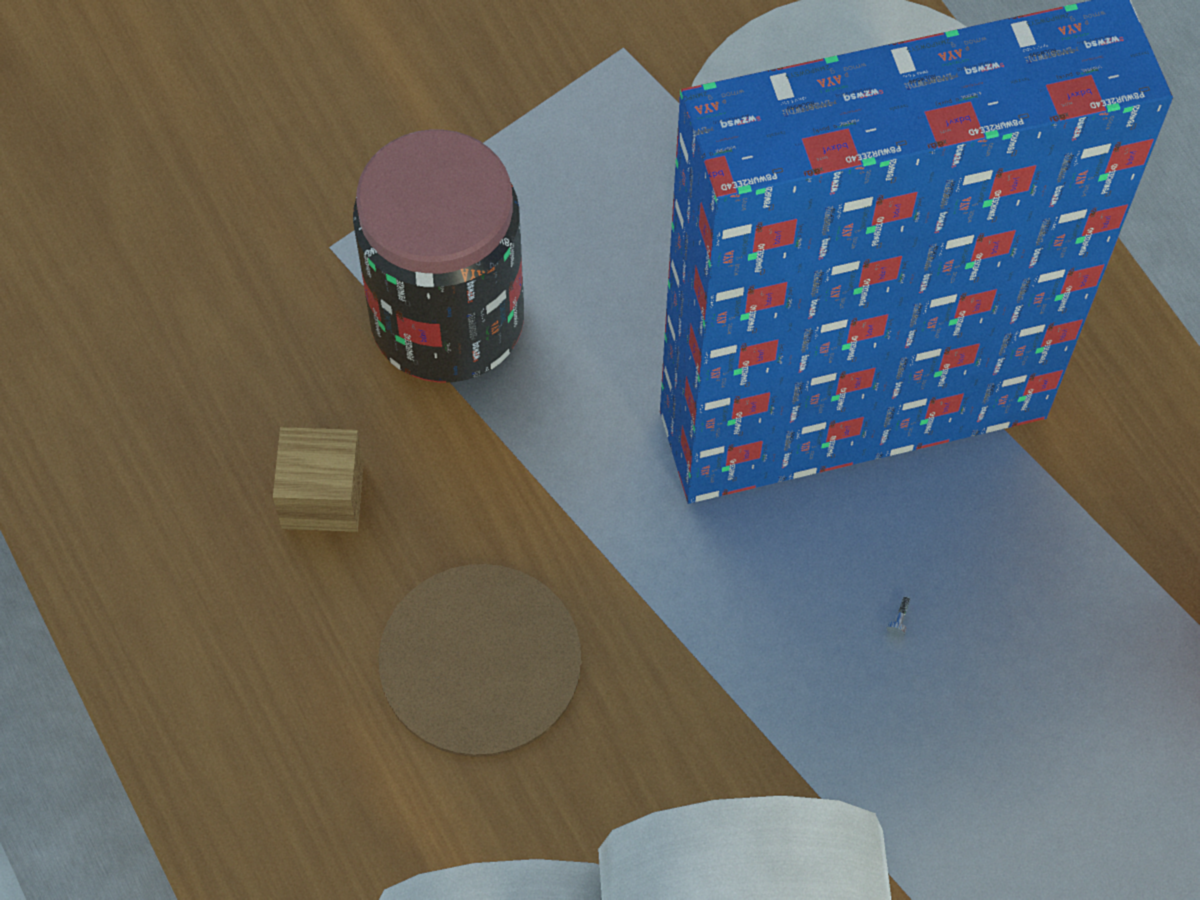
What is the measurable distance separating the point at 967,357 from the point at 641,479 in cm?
18.3

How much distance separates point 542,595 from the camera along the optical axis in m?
1.180

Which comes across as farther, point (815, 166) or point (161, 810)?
point (161, 810)

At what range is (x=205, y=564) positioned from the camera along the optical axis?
119.1cm

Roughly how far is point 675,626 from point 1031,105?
344mm

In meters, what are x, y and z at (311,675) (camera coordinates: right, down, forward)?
(-0.142, 0.111, 1.165)

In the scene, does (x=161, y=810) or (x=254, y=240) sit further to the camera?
(x=254, y=240)

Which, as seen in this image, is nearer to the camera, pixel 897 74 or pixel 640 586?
pixel 897 74

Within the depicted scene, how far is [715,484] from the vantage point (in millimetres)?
1192

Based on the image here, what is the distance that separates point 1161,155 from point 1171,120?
4.5cm

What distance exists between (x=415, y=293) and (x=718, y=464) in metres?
0.172

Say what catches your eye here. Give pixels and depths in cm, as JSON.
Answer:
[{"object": "block", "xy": [318, 479], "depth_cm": 116.9}, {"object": "jar", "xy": [440, 255], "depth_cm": 112.3}]

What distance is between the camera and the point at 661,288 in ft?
4.138

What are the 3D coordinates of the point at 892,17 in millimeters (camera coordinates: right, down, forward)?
(164, -242, 1321)

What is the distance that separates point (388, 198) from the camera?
113.7cm

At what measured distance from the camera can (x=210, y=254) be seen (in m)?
1.269

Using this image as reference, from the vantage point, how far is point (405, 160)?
3.761 ft

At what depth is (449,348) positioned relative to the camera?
47.07 inches
